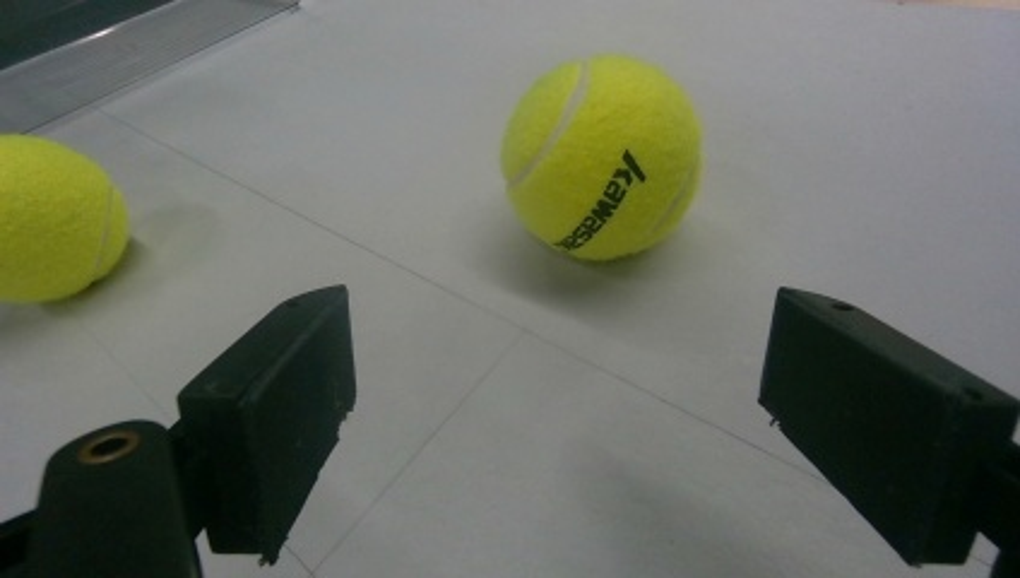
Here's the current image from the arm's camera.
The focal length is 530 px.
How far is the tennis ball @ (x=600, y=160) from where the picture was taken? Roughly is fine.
Estimated at 15 cm.
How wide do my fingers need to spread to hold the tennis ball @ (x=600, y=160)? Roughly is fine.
I'd estimate 6 cm.
